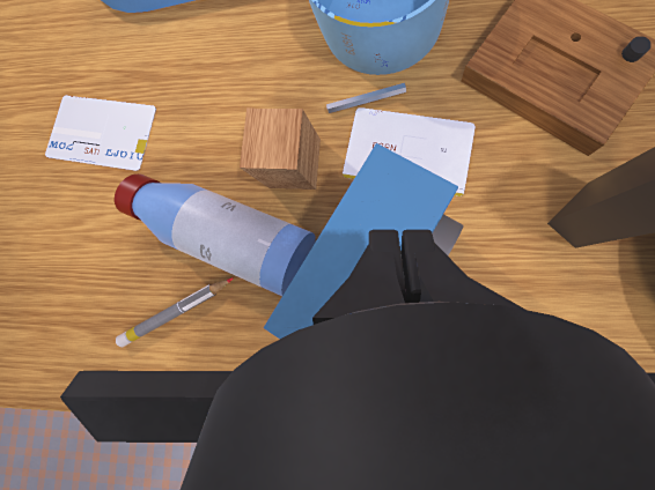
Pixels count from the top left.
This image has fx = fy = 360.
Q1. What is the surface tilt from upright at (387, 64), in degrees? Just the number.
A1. 5

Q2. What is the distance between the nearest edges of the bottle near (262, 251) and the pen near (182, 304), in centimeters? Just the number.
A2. 1.1

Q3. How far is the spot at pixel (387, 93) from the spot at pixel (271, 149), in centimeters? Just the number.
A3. 9.8

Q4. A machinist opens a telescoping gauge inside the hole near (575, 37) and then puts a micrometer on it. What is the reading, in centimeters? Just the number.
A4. 0.6

